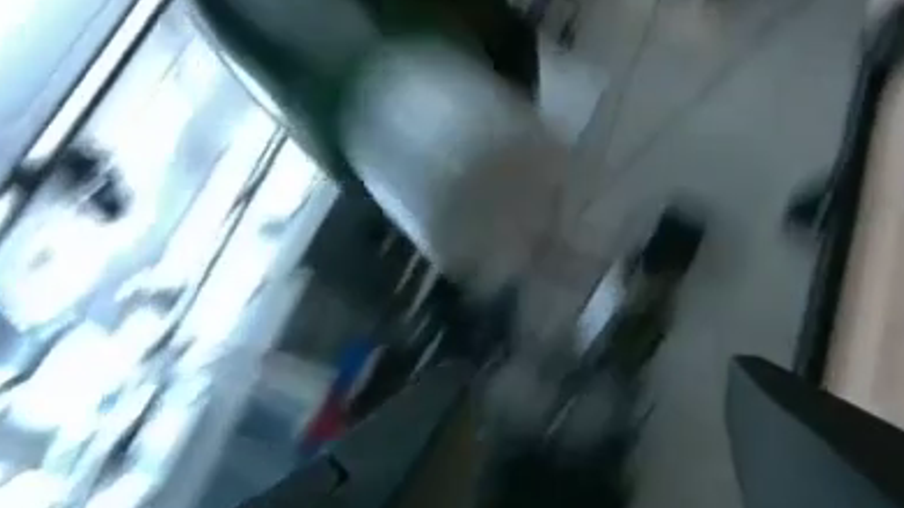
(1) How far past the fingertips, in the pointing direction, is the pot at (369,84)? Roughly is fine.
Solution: Approximately 8 centimeters.
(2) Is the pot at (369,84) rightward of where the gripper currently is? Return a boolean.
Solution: False
